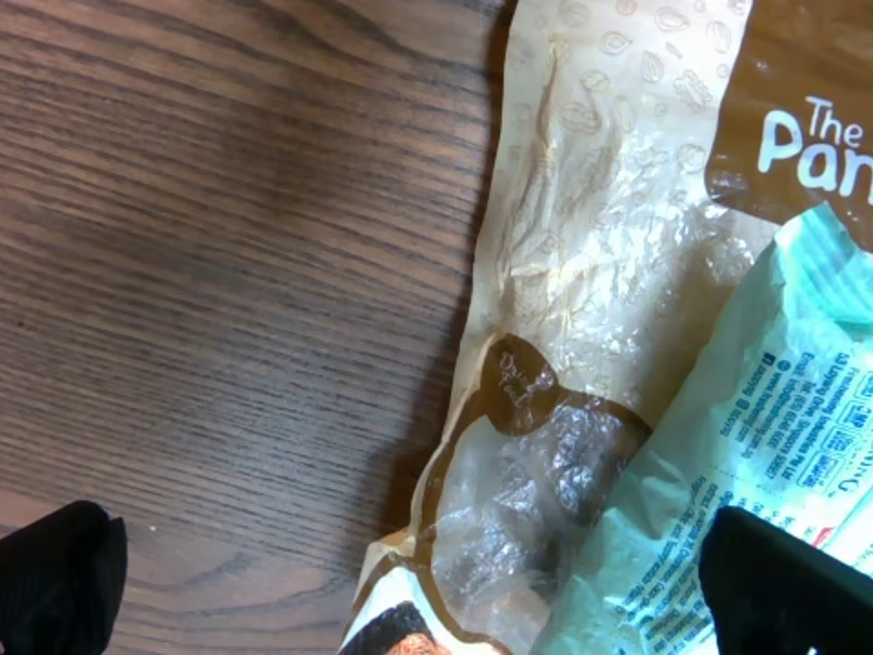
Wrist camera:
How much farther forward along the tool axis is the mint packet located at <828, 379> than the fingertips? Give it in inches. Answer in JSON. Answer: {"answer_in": 0.2}
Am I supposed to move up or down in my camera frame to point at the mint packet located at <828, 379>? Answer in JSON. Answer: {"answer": "up"}
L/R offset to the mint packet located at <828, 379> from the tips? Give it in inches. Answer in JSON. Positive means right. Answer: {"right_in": 2.6}
